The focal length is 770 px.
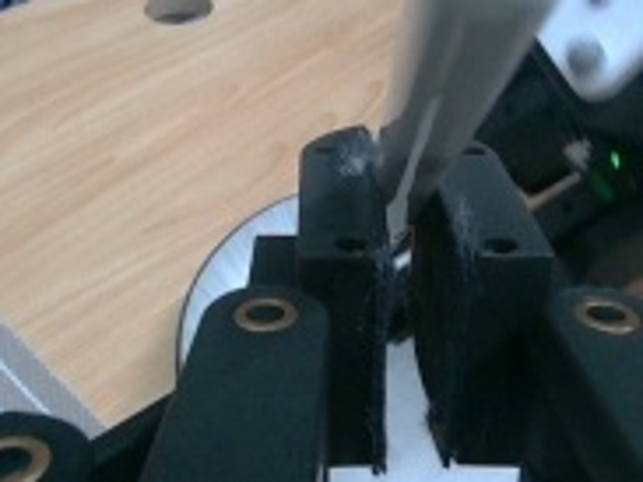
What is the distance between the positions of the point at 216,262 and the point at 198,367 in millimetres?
252

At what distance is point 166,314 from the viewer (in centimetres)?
34.7

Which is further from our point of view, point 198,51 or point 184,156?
point 198,51

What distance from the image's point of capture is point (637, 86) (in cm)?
17.9

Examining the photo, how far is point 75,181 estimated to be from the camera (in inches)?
15.99

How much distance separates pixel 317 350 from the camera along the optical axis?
69mm

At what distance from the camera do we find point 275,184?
411mm

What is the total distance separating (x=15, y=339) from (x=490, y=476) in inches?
8.00

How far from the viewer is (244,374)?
0.066 metres

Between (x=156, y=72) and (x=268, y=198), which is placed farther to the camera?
(x=156, y=72)

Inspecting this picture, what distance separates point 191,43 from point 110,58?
5.5 centimetres

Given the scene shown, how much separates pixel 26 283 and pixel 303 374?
0.320 metres

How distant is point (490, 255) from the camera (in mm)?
76

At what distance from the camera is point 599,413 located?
0.063m

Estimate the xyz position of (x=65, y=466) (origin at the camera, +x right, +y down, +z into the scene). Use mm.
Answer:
(-19, 17, 59)

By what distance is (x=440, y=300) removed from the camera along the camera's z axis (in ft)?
0.281

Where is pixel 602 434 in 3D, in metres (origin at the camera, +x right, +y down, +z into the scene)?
(0.022, 0.015, 0.062)

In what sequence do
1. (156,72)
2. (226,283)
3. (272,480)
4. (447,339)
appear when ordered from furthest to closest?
(156,72), (226,283), (447,339), (272,480)

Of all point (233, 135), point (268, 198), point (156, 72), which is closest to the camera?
point (268, 198)

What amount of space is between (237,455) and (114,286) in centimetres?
31.3

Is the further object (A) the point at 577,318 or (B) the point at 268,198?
(B) the point at 268,198

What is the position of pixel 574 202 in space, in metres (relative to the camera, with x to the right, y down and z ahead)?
(0.064, -0.010, 0.193)

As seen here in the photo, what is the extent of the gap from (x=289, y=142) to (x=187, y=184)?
0.066m
